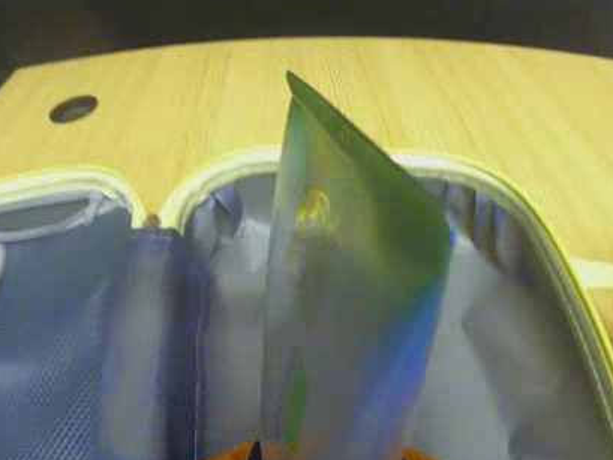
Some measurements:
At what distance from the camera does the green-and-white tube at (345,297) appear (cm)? 8.2 cm
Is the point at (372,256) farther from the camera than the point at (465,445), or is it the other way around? The point at (465,445)
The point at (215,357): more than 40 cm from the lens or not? No
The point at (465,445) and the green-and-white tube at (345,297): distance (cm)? 18.5 cm
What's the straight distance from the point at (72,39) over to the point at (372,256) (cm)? 56.3 cm
